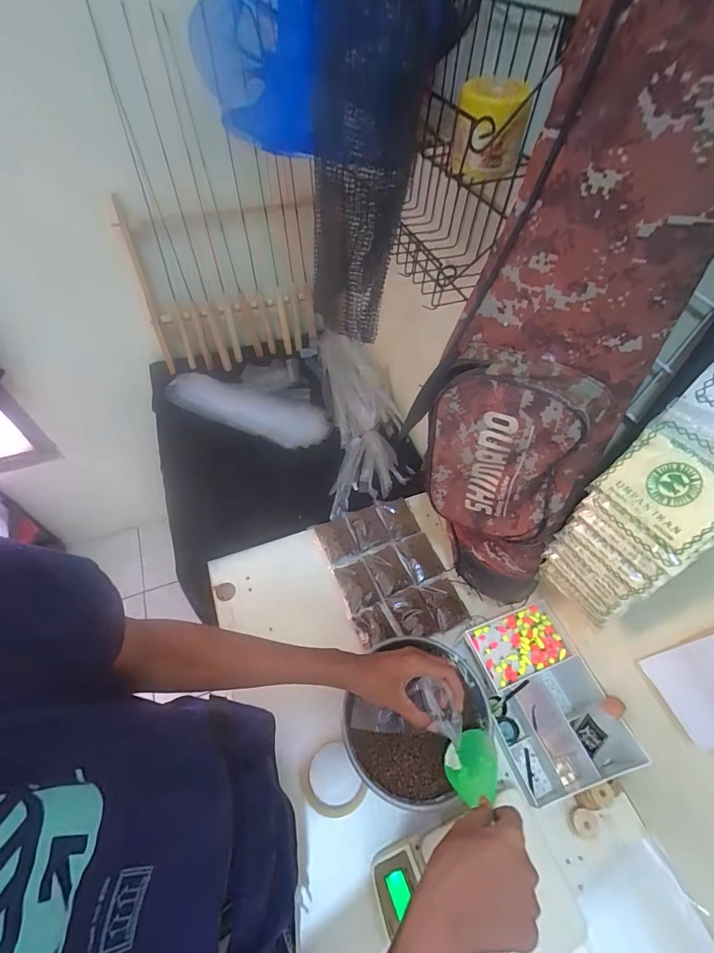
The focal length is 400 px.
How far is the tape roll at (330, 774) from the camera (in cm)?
56.4
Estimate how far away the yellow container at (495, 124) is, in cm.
37.5
